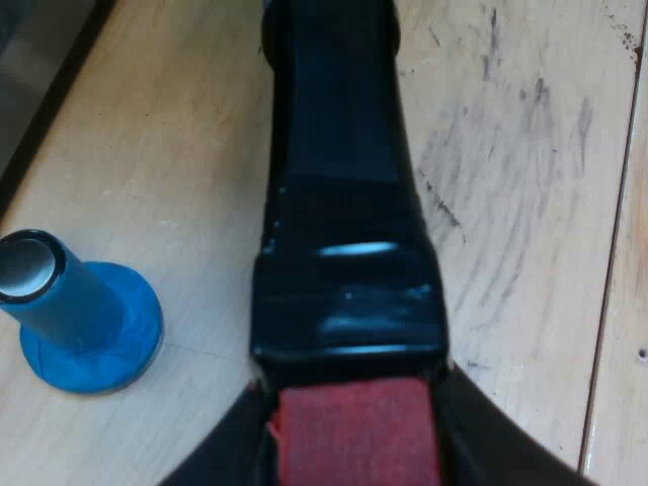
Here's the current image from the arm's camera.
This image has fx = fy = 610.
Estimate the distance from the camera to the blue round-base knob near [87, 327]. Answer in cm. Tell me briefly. 20.3 centimetres or so.
